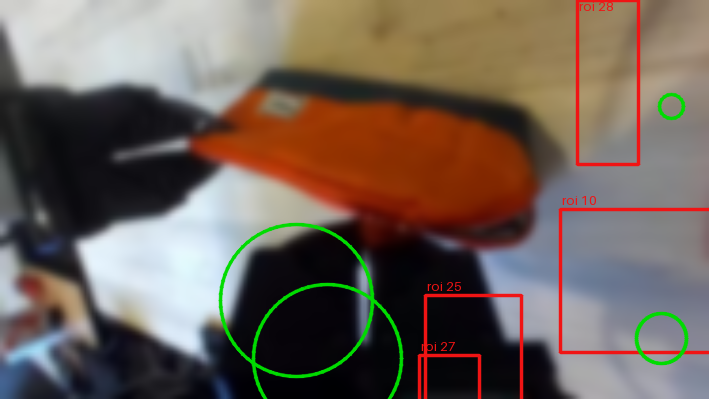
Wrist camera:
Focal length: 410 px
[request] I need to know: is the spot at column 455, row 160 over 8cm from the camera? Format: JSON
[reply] {"result": true}
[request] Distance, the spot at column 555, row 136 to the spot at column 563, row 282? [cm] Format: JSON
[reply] {"result_cm": 8.8}
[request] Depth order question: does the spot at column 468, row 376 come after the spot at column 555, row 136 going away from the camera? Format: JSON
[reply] {"result": false}
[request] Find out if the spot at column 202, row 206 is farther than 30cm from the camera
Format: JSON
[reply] {"result": true}
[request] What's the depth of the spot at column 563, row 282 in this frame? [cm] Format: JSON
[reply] {"result_cm": 24.3}
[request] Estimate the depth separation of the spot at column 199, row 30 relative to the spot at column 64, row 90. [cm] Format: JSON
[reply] {"result_cm": 12.8}
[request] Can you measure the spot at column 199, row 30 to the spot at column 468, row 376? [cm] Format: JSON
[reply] {"result_cm": 39.3}
